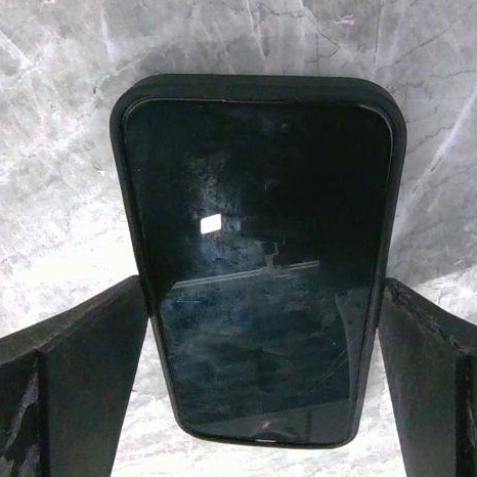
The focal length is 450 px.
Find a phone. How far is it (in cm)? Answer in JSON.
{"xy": [258, 157], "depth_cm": 11.5}
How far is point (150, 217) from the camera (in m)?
0.13
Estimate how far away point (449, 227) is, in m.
0.14
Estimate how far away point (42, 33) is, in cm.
11.1
